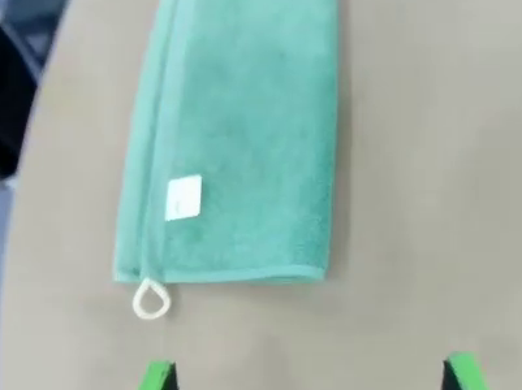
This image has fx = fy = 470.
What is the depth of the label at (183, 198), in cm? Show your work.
Physical size ~ 3.5 cm
Edge pixels: (183, 177), (183, 219)
Size in pixels = 219 - 177 = 42 px
Distance = focal length * physical size / size in pixels = 470 * 3.5 / 42 = 39.2 cm
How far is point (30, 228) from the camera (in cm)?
38.8
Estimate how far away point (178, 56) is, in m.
0.407
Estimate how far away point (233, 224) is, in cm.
36.6
